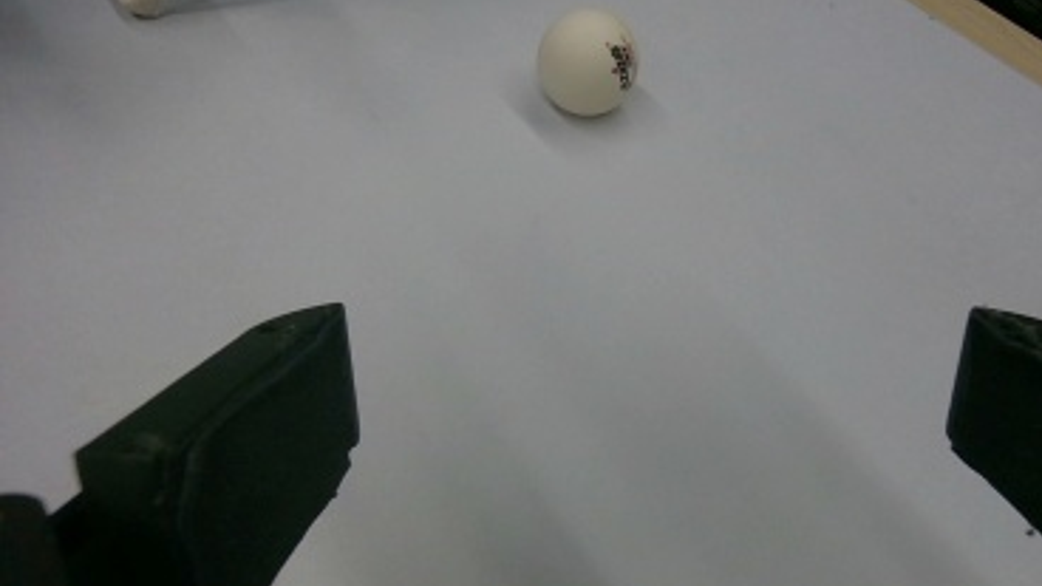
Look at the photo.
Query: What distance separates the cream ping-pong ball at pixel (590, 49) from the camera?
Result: Depth: 9 inches.
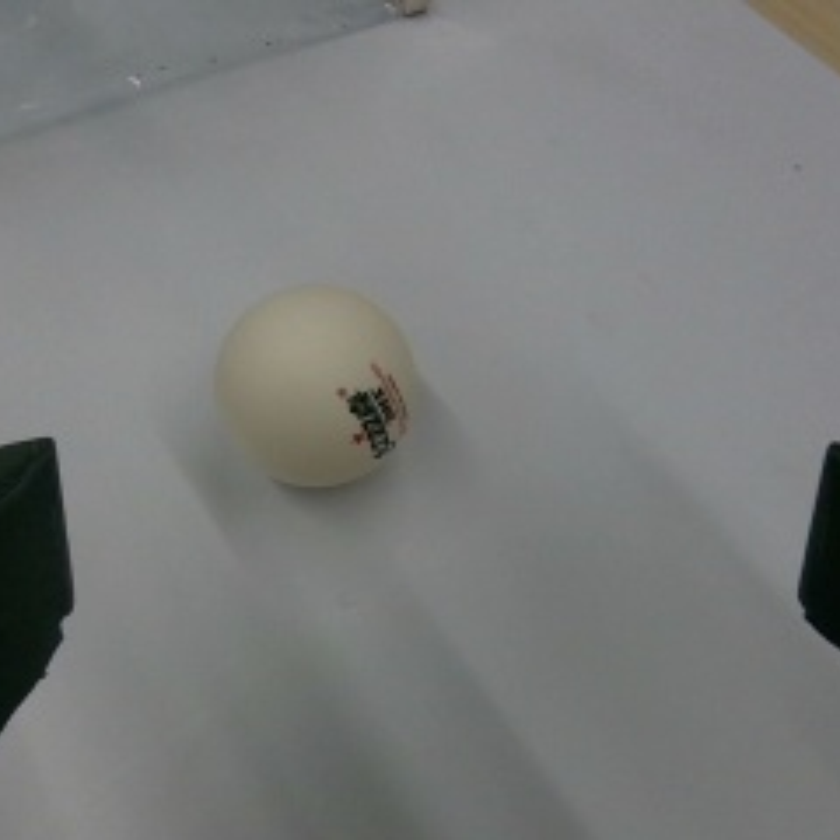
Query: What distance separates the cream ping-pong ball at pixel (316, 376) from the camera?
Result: Depth: 5 inches.
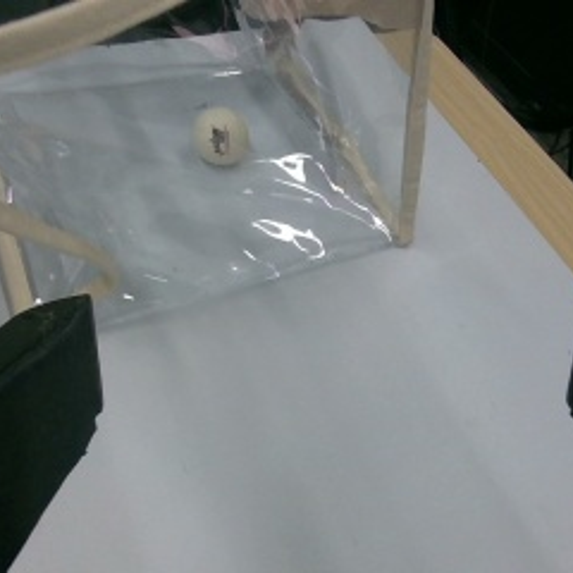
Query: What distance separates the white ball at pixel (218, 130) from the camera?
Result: Depth: 13 inches.
